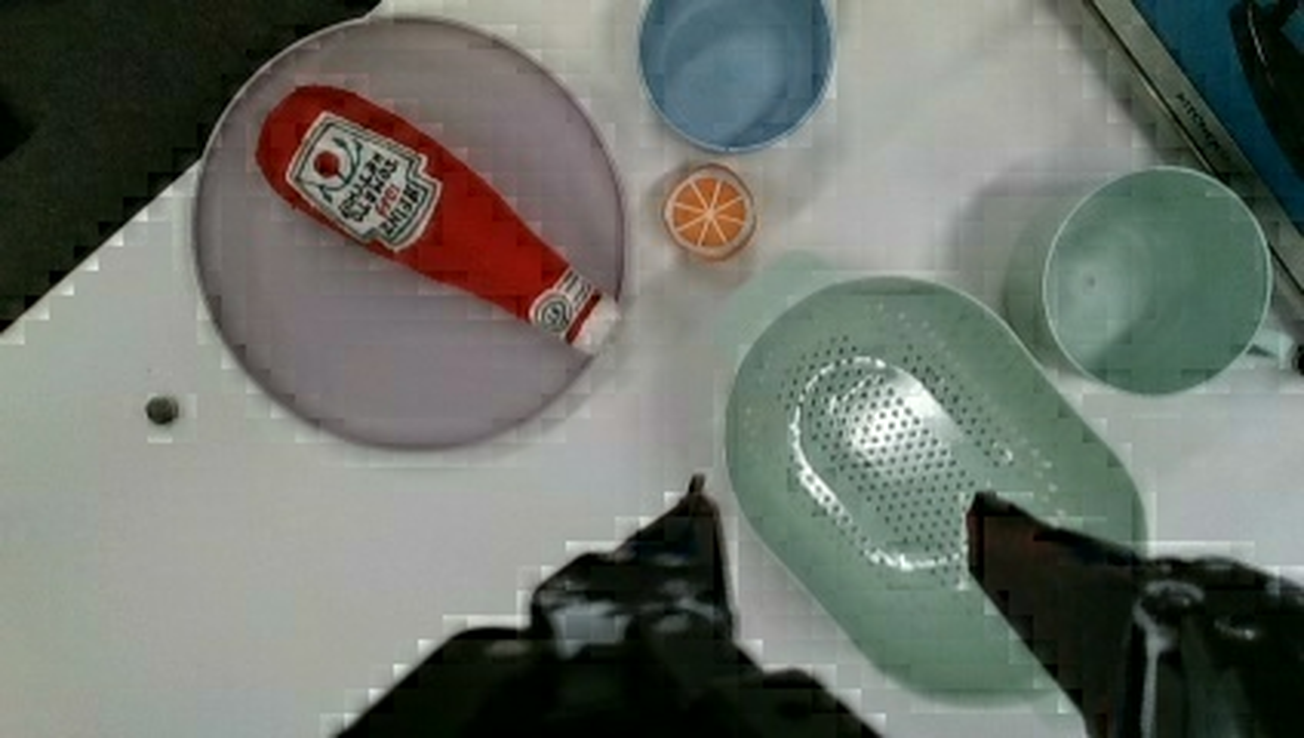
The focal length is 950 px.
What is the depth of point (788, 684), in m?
0.090
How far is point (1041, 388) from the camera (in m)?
0.512
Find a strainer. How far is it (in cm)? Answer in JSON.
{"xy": [899, 410], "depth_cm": 54.7}
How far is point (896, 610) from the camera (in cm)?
52.9
